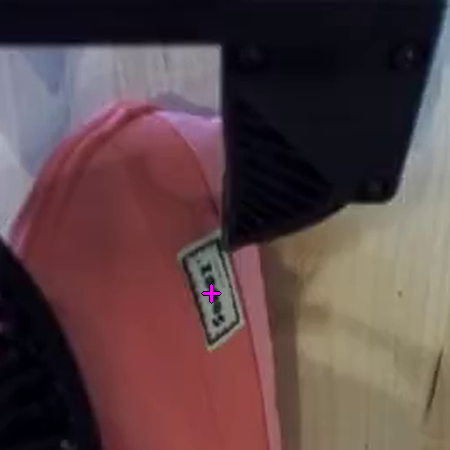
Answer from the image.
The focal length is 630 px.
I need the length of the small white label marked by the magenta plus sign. 3.5 centimetres
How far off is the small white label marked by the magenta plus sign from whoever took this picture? 21.0 centimetres
